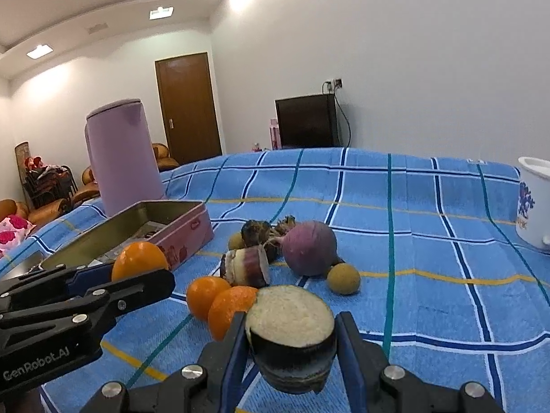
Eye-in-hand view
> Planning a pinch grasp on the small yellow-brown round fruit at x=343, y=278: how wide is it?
2.7 cm
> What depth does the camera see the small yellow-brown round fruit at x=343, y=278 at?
21.8 cm
